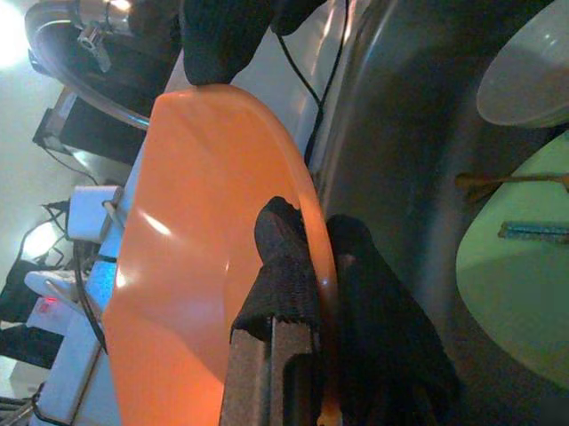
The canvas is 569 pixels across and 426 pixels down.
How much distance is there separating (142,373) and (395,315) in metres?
0.202

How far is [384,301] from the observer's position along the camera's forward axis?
64 millimetres

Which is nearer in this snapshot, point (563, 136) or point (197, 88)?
point (197, 88)

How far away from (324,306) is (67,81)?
0.392 metres

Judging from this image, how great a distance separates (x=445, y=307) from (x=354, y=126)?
0.250 metres

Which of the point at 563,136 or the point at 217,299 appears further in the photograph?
the point at 563,136

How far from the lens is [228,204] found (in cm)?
19.6

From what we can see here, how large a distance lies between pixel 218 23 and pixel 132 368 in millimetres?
200

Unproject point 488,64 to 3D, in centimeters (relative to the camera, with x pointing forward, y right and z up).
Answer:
(43.7, 25.0, 19.1)

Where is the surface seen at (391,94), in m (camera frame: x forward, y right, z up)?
(0.477, 0.140, 0.166)

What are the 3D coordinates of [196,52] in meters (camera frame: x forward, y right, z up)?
(0.125, -0.032, 0.059)

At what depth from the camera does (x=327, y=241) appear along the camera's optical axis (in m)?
0.077

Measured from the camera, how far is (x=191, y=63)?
13.1 cm

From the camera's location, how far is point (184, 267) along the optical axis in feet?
0.751

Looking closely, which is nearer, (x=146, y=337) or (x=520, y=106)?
(x=146, y=337)

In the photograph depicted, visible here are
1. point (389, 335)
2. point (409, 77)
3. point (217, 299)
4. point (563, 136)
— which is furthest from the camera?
point (409, 77)

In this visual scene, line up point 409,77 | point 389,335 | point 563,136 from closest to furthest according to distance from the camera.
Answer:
point 389,335 → point 563,136 → point 409,77

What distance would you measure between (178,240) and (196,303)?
0.139ft

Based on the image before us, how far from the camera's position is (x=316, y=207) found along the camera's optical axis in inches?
3.27

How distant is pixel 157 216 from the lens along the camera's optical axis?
0.736ft

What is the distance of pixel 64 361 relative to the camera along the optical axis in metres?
0.415

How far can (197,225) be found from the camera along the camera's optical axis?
0.720 feet

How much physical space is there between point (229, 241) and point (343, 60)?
451mm
